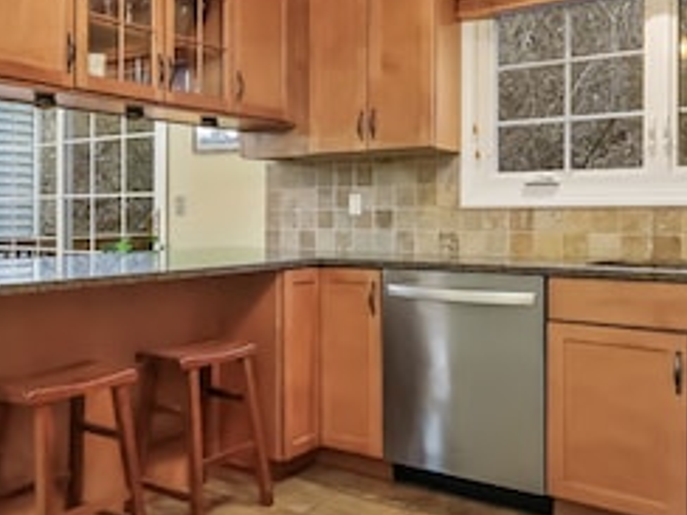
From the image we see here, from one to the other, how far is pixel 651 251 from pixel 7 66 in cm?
249

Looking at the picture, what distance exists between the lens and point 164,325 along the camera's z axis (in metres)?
2.99

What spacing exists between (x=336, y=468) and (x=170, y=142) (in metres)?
1.96

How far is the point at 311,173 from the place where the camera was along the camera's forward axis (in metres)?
3.92

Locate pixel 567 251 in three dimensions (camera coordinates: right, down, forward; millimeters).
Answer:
(855, -33, 3463)

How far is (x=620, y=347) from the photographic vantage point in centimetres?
284

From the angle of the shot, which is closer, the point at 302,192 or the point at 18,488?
the point at 18,488

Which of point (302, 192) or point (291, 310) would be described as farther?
point (302, 192)

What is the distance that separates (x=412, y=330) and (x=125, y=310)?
1108mm

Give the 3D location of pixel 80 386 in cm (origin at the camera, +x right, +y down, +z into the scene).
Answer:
(-77, 38, 216)

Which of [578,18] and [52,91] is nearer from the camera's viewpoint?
[52,91]

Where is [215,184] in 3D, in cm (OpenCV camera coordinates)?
(-71, -40, 412)

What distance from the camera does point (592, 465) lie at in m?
2.91

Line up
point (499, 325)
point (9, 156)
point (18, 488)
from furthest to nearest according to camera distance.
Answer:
point (9, 156) → point (499, 325) → point (18, 488)

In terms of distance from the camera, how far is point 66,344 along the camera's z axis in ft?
8.37

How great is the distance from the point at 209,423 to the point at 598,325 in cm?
152

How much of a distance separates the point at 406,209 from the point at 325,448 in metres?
1.15

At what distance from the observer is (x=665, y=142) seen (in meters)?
3.31

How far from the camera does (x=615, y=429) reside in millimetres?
2873

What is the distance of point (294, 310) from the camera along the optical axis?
10.6 ft

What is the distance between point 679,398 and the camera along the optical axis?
2.77 metres

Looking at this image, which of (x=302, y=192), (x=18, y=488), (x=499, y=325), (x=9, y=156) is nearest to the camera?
(x=18, y=488)

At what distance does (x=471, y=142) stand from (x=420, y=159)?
0.23 metres
